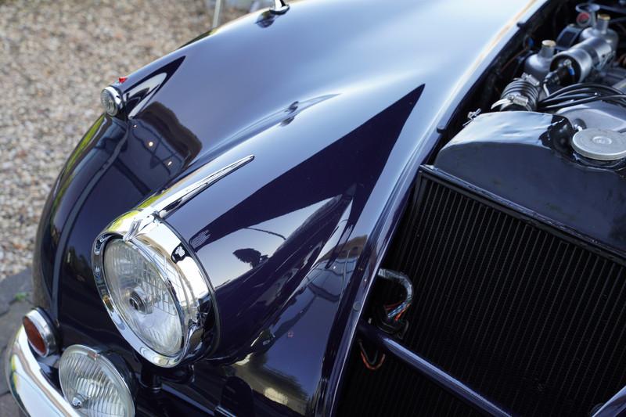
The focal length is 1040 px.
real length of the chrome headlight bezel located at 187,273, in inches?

7.7 inches

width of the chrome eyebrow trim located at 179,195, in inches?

1.1 inches

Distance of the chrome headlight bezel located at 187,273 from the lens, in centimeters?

128.3 centimeters

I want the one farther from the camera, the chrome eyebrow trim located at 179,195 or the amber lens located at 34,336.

the amber lens

